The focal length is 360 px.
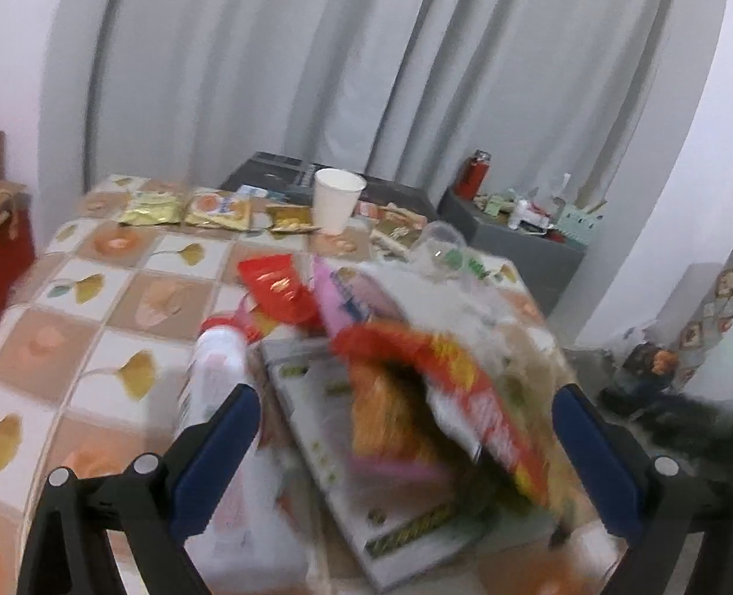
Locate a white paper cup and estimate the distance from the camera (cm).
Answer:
[336,200], 52.4 cm

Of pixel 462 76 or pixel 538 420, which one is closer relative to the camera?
pixel 538 420

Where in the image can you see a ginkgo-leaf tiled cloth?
(79,318)

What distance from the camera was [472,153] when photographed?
4.169 feet

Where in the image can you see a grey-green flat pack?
(343,436)

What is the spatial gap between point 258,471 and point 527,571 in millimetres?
214

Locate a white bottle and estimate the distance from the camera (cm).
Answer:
(214, 365), 22.4 cm

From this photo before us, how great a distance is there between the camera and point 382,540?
0.181m

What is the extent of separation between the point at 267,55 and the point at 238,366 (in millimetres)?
1131

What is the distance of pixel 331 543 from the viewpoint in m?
0.197

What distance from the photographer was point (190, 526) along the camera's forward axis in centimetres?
6.3

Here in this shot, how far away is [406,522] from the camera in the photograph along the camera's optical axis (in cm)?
19.3

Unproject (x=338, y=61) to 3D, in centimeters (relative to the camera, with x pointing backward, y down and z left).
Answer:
(-99.0, -76.2, 11.0)

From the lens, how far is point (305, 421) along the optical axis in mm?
245

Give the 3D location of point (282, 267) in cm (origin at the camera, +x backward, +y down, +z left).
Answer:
(-40.3, -3.4, 9.5)

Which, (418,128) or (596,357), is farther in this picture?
(596,357)

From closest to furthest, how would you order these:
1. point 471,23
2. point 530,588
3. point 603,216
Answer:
point 530,588
point 471,23
point 603,216

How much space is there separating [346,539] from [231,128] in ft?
4.054

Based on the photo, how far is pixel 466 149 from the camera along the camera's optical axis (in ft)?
4.104

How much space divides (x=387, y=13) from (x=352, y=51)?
16.8 cm

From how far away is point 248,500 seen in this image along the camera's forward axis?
0.152 metres
